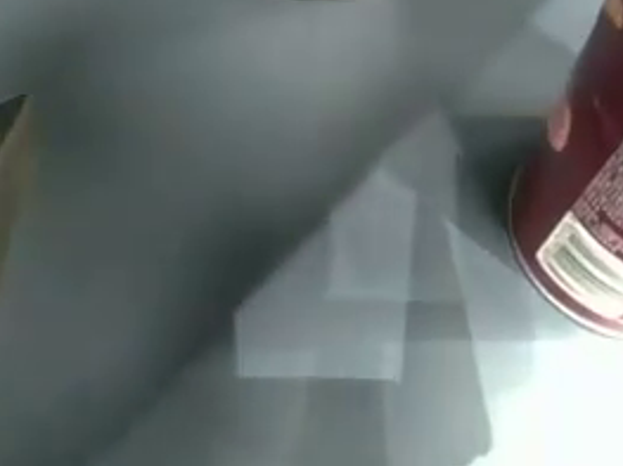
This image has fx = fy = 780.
With the spot at [614, 233] set to zero depth, the spot at [524, 62] sits at 73 millimeters.
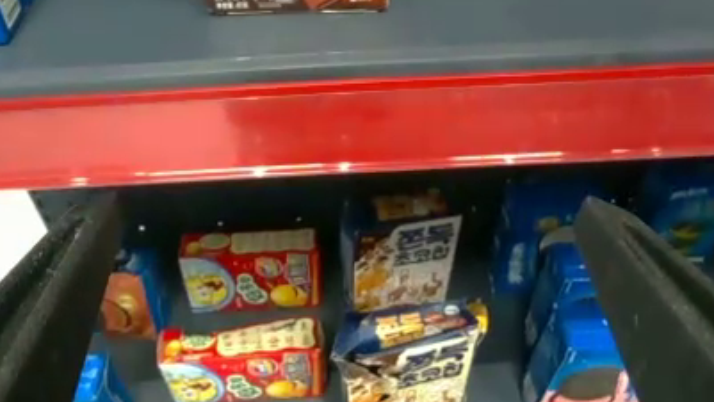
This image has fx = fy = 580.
With the spot at [134, 128] set to zero depth, the spot at [519, 260] sits at 390 millimeters.
